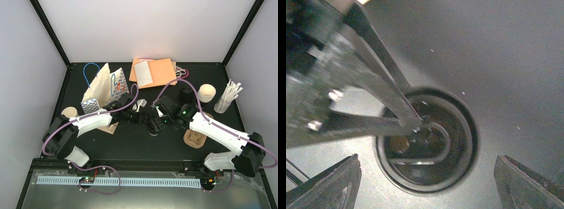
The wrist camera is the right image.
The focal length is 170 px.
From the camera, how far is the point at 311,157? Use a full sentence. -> Looking through the camera, the point at 311,157 is about 25.8cm away.
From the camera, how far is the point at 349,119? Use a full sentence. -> Looking through the camera, the point at 349,119 is about 10.4cm away.
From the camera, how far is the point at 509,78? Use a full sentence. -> Looking through the camera, the point at 509,78 is about 24.4cm away.
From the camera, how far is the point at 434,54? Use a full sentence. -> Looking through the camera, the point at 434,54 is about 25.3cm away.
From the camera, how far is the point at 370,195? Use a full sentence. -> Looking through the camera, the point at 370,195 is about 24.9cm away.
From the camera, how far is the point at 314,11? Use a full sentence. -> Looking through the camera, the point at 314,11 is about 7.0cm away.
